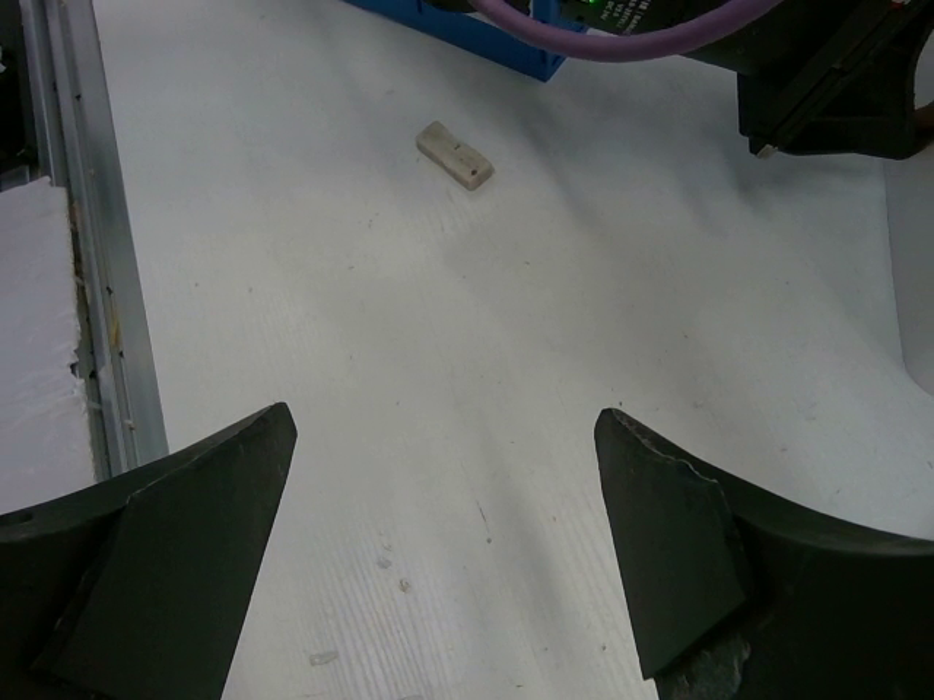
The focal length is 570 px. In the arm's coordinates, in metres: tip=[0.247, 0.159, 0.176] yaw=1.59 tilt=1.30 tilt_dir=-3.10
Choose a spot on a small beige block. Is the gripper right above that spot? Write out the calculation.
Small beige block: pixel (464, 164)
Spot straight below the gripper: (480, 514)
Offset right in the image ~ -0.009 m
Offset up in the image ~ 0.215 m
Image right, in the arm's axes = (cos(yaw), sin(yaw)) = (cos(1.59), sin(1.59)) = (-0.019, 1.000)
Image up, in the arm's axes = (-sin(yaw), cos(yaw)) = (-1.000, -0.019)
Move = offset right * image right + offset up * image up = -0.009 * (-0.019, 1.000) + 0.215 * (-1.000, -0.019) = (-0.215, -0.013) m
Target = tip + move = (0.247, 0.159) + (-0.215, -0.013) = (0.032, 0.146) m
Distance to move = sqrt((-0.215)**2 + (-0.013)**2) = 0.215 m
Lined up (within 0.02 m)? 0.215 >= 0.02, so no
